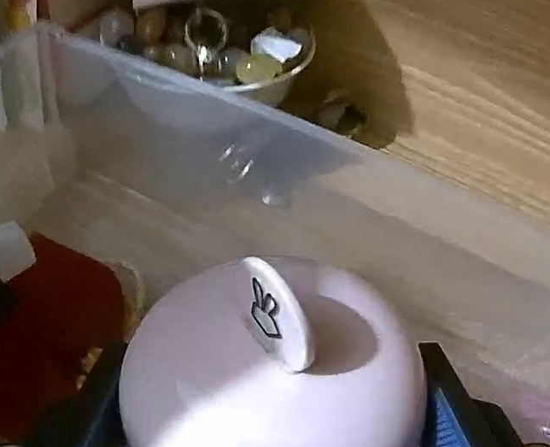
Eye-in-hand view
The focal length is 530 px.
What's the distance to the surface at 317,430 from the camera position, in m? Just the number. 0.080
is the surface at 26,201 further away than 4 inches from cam Yep.
